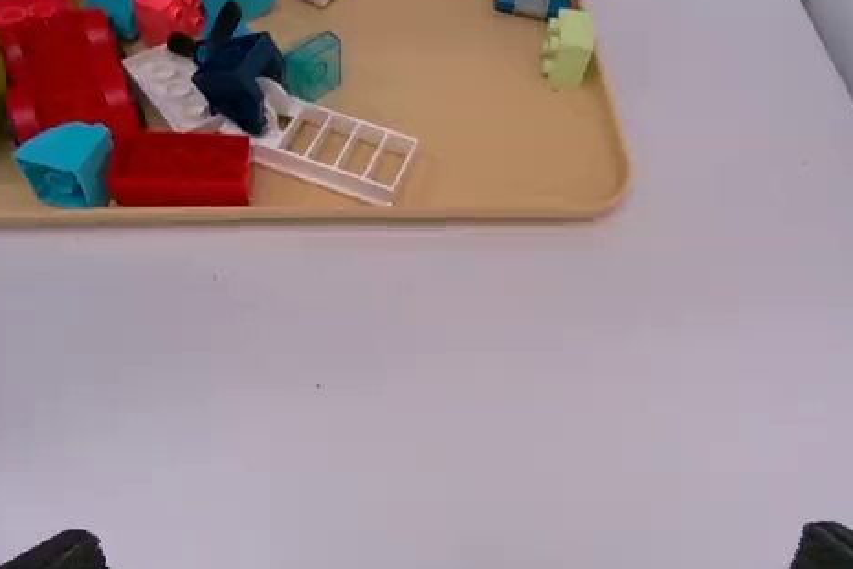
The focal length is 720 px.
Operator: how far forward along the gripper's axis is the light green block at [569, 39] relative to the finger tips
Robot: The light green block at [569, 39] lies ahead of the gripper tips, along the gripper axis, by 37 centimetres.
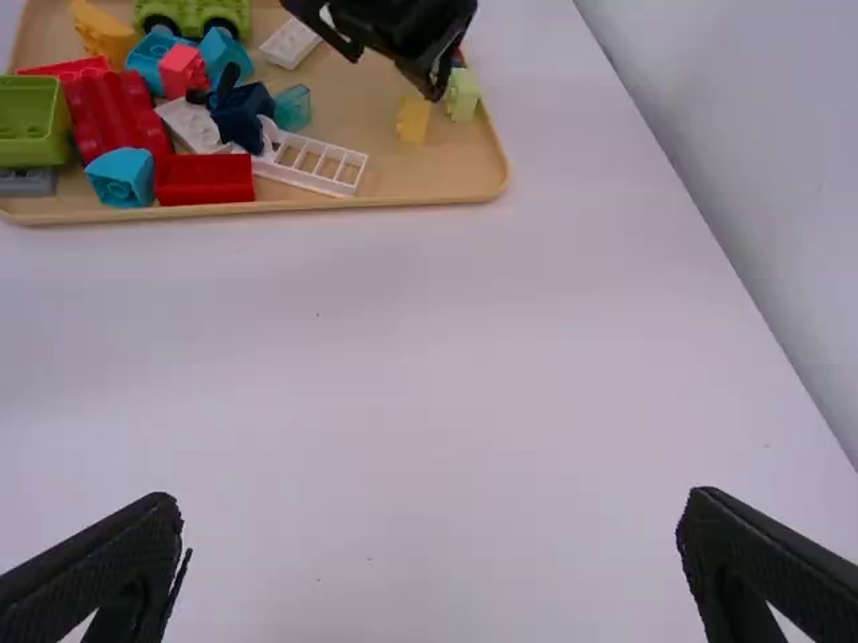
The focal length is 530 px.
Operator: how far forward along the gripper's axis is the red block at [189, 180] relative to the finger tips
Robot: The red block at [189, 180] lies ahead of the gripper tips, along the gripper axis, by 30 centimetres.
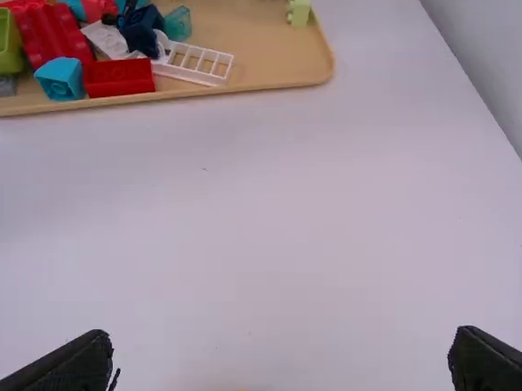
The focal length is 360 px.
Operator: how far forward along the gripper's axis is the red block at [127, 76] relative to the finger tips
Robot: The red block at [127, 76] lies ahead of the gripper tips, along the gripper axis, by 30 centimetres.
